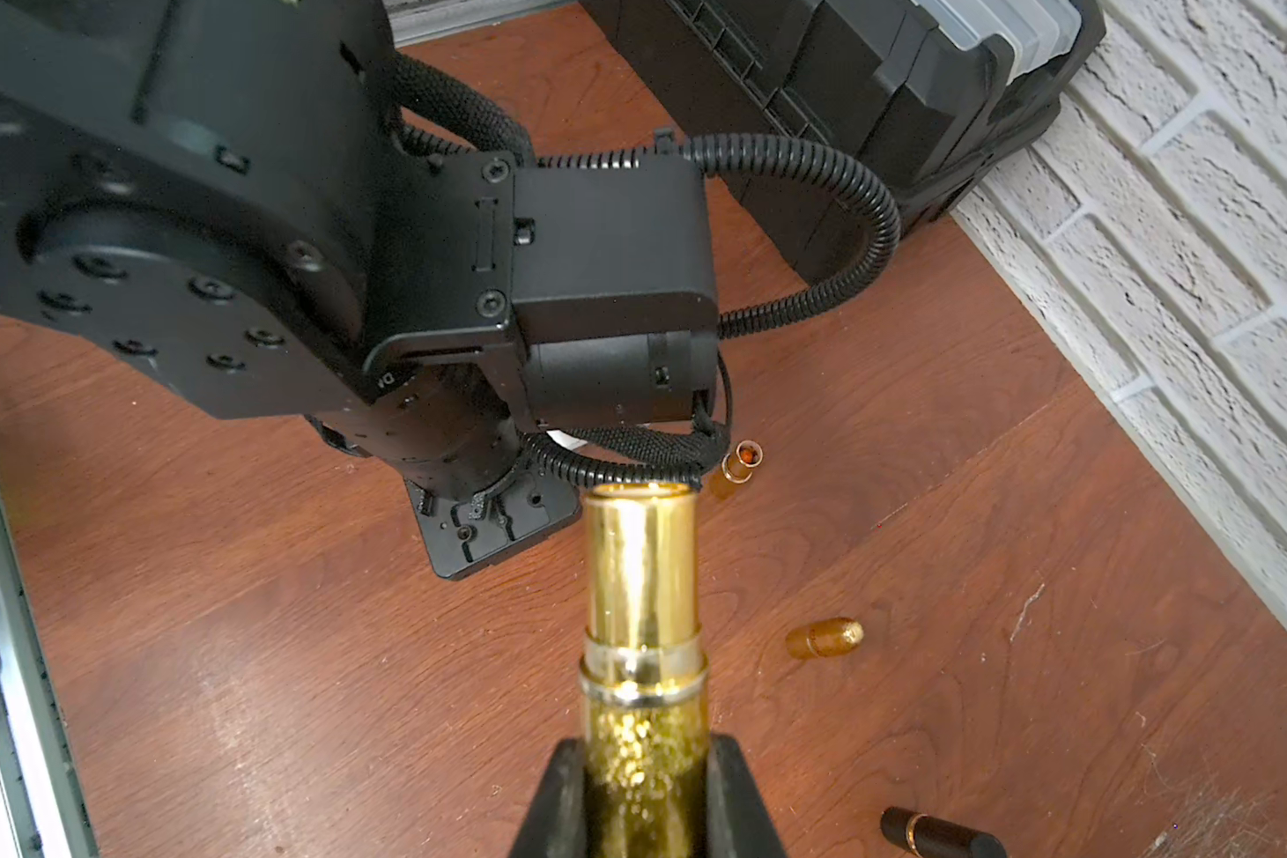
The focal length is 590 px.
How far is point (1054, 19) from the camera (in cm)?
35.2
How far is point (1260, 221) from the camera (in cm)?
39.5
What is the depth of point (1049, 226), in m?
0.507
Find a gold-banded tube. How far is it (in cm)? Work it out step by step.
Pixel: (646, 666)
Edges: (586, 714), (705, 709)
Size in pixels = √((705 − 586)² + (714 − 709)²) = 119 px
True size ≈ 1.7 cm
Distance = focal length × true size ÷ size in pixels = 590 × 1.7 ÷ 119 = 8.4 cm
